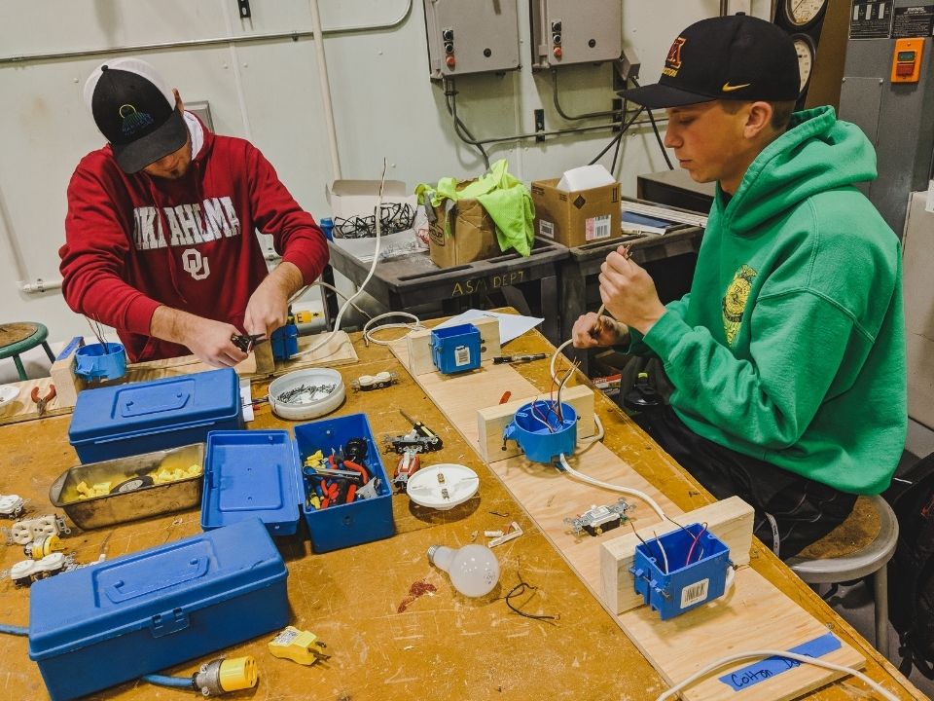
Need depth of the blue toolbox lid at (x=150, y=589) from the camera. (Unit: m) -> about 1.244m
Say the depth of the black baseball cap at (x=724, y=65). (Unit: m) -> about 1.577m
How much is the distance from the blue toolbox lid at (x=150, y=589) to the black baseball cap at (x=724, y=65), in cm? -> about 114.7cm
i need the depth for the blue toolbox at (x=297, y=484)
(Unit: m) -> about 1.478m
